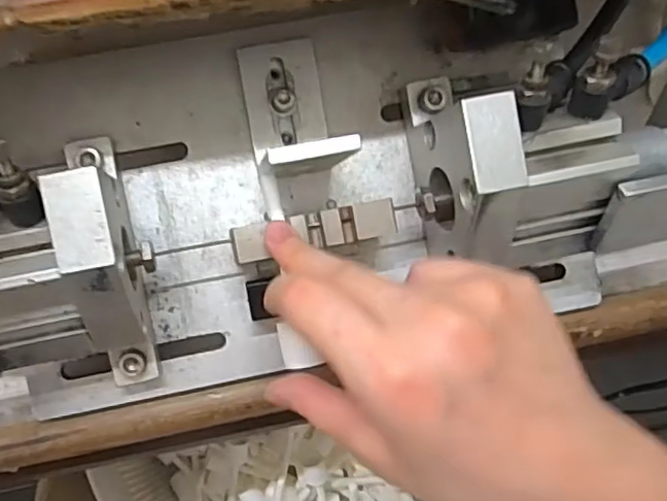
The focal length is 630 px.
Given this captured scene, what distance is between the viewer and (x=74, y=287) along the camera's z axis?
219 millimetres

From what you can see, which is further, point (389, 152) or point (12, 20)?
point (389, 152)

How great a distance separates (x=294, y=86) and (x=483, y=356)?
0.161 m

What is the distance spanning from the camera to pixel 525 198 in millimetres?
252

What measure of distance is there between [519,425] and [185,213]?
0.566ft

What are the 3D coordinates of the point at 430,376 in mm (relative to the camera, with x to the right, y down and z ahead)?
(27, 36, 182)

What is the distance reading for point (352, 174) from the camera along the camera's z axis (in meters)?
0.302

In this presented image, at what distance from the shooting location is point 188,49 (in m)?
0.284

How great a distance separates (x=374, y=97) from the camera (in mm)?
304

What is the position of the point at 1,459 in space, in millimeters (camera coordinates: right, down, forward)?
(-157, 99, 278)

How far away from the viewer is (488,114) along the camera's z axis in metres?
0.241

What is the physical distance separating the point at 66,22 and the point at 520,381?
18.3 centimetres

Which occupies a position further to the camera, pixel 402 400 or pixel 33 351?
pixel 33 351

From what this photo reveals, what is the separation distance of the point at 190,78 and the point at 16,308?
0.129 m

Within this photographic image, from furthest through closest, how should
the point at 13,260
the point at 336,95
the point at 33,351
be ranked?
the point at 336,95 → the point at 33,351 → the point at 13,260

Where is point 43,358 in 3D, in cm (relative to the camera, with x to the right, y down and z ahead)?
(-11.8, 4.4, 24.2)

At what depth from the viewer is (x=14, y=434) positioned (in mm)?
275

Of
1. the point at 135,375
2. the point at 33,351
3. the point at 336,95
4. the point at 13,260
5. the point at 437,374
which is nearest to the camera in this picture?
the point at 437,374

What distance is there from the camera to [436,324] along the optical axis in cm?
18.6

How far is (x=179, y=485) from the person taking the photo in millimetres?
527

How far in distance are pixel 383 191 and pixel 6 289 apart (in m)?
0.174

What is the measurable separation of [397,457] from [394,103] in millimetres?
172

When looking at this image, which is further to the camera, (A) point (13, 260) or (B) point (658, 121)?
(B) point (658, 121)
